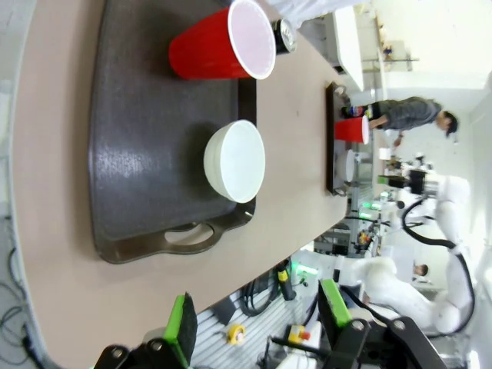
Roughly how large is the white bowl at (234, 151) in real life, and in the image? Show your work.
Physical size ≈ 10.1 cm
Edges: (234, 122), (234, 201)
Size in the image = 201 − 122 = 79 px
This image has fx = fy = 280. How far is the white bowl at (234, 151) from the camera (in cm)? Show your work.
Distance from the camera = focal length × physical size ÷ size in the image = 280 × 10.1 ÷ 79 = 35.8 cm
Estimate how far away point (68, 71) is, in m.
0.21
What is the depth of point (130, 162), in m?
0.29
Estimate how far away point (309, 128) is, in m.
0.75
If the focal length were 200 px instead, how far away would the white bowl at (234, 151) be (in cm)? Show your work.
Distance from the camera = focal length × physical size ÷ size in the image = 200 × 10.1 ÷ 79 = 25.6 cm
